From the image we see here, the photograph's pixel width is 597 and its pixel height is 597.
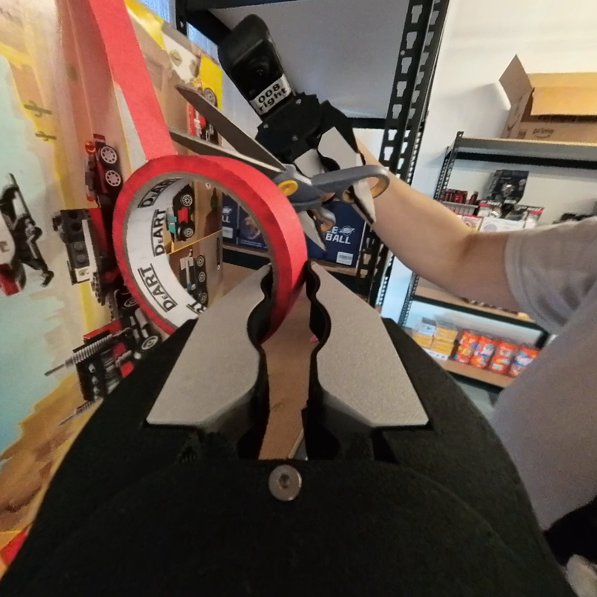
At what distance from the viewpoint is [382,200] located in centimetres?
35.7

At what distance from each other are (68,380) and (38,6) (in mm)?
144

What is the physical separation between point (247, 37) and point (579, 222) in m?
0.370

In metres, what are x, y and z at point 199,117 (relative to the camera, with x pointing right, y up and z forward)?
(-0.066, 0.120, 0.178)

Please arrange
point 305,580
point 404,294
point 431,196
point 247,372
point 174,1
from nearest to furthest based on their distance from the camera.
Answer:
1. point 305,580
2. point 247,372
3. point 174,1
4. point 431,196
5. point 404,294

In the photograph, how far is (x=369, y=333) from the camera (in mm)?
89

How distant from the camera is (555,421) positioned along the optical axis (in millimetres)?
220

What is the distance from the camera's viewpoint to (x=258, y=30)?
0.203m

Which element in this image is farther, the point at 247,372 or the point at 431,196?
the point at 431,196

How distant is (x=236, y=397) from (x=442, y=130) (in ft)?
9.688

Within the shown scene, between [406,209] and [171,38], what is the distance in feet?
0.975

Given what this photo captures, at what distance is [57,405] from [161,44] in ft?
0.613

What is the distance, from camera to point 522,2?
6.291 ft

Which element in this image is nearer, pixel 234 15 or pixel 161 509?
pixel 161 509

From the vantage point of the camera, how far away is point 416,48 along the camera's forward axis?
39.7cm

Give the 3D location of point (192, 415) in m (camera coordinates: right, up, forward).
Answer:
(-0.025, -0.028, 0.066)

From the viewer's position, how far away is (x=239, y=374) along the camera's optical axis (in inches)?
2.99

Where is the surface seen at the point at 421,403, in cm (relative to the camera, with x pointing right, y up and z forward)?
(3.0, -2.6, 6.9)

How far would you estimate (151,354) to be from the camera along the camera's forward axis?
0.268 feet

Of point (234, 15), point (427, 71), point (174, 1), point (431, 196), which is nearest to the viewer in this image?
point (427, 71)

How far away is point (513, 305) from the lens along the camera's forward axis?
1.129 ft

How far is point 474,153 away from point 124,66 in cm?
286.3

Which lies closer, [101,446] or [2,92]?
[101,446]
